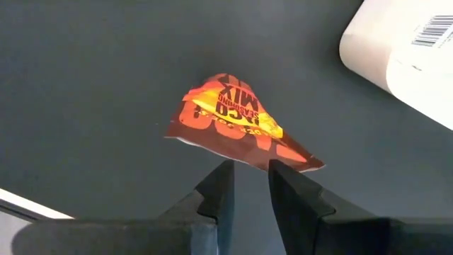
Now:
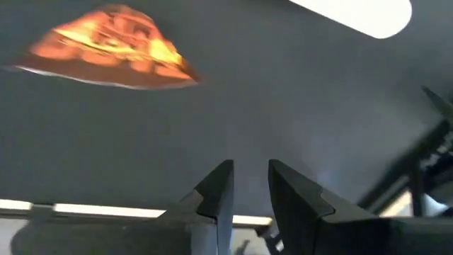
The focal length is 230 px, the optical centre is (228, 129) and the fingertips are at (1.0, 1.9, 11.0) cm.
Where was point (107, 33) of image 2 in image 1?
[226, 104]
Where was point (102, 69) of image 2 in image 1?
[232, 142]
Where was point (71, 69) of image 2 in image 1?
[211, 142]
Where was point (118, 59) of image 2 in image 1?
[241, 131]
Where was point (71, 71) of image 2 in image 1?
[210, 143]
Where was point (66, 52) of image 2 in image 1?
[204, 122]
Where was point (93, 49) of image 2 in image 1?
[221, 120]
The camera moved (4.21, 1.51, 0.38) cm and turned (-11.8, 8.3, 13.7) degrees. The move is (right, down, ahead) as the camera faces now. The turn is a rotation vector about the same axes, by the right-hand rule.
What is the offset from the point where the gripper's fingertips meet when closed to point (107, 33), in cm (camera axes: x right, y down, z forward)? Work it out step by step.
Same point in image 1: (226, 104)
Lens distortion: small
With the camera's turn undone = (226, 104) rotated by (11.8, -8.3, -13.7) degrees = (180, 59)
Shift in x = 180 - 107 = 73 px
Pixels from centre = 180 - 228 = -48 px
Depth = (focal length · move right - pixels from centre · move ahead) / shift = (230 · 4.21 - (-48) · 0.38) / 73 = (968.3 - (-18.24)) / 73 = 986.54 / 73 = 13.5 cm
Right of the camera = (x - centre x) · depth / focal length = (107 - 228) · 13.5 / 230 = -7.1 cm
Down from the camera = (y - centre y) · depth / focal length = (33 - 129) · 13.5 / 230 = -5.6 cm
From the fingertips = (right, down, depth) - fingertips = (-7.1, -5.6, 13.5) - (1.0, 1.9, 11.0) = (-8.1, -7.5, 2.5) cm
Between the fingers? no
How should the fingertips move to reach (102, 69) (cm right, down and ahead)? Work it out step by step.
Same point in image 1: (232, 142)
Lens distortion: small
With the camera's turn undone = (232, 142) rotated by (11.8, -8.3, -13.7) degrees = (196, 97)
Shift in x = 196 - 102 = 94 px
Pixels from centre = 196 - 228 = -32 px
Depth = (focal length · move right - pixels from centre · move ahead) / shift = (230 · 4.21 - (-32) · 0.38) / 94 = (968.3 - (-12.16)) / 94 = 980.46 / 94 = 10.4 cm
Right of the camera = (x - centre x) · depth / focal length = (102 - 228) · 10.4 / 230 = -5.7 cm
Down from the camera = (y - centre y) · depth / focal length = (69 - 129) · 10.4 / 230 = -2.7 cm
From the fingertips = (right, down, depth) - fingertips = (-5.7, -2.7, 10.4) - (1.0, 1.9, 11.0) = (-6.7, -4.6, -0.6) cm
Between the fingers? no
